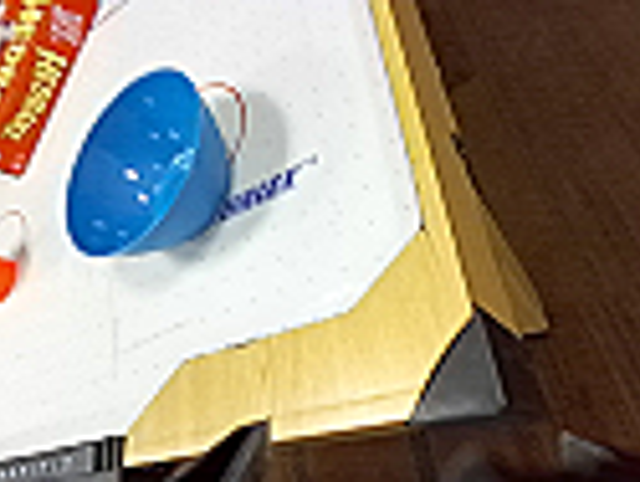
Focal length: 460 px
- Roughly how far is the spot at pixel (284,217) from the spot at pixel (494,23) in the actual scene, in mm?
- 1111 mm.
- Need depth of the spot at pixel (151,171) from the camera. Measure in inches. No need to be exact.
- 17 in.
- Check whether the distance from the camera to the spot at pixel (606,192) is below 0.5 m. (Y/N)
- N.
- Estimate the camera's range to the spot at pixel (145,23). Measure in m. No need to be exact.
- 0.56 m.
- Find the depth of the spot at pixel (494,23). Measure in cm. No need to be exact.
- 118 cm.
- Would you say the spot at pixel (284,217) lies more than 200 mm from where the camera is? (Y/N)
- Y.
